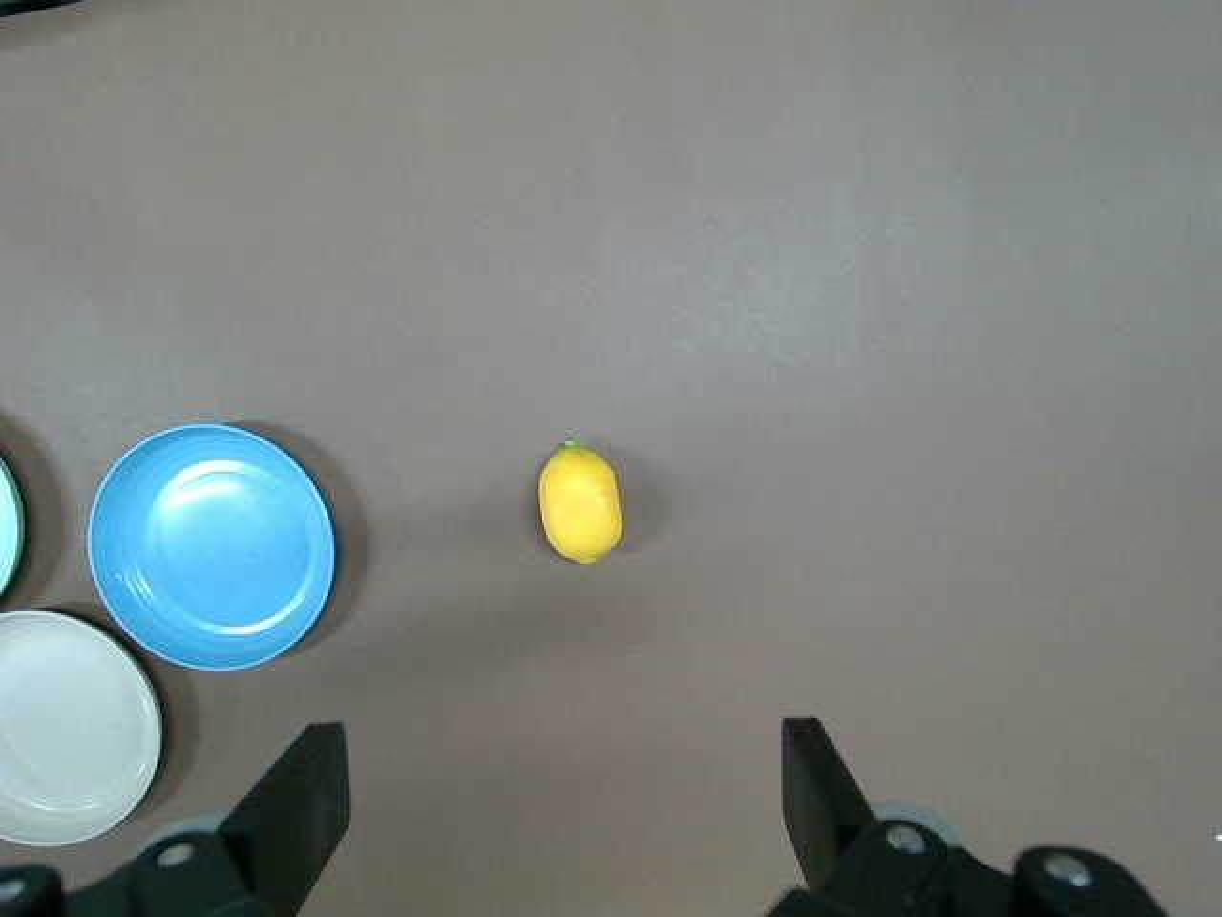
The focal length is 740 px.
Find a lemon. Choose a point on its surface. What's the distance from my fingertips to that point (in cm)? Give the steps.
Where the fingertips would meet: pixel (567, 730), depth: about 16.4 cm
Lemon: pixel (579, 505), depth: about 52.4 cm
Forward = object depth - fingertip depth = 52.4 - 16.4 = 36.0 cm
Right of the fingertips: about -1.5 cm
Down from the fingertips: about -2.9 cm
Straight-line distance = sqrt(forward^2 + right^2 + down^2) = sqrt(36.0^2 + (-1.5)^2 + (-2.9)^2) = 36.1 cm
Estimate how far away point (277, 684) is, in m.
0.61
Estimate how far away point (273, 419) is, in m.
0.59
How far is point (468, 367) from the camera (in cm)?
58.1
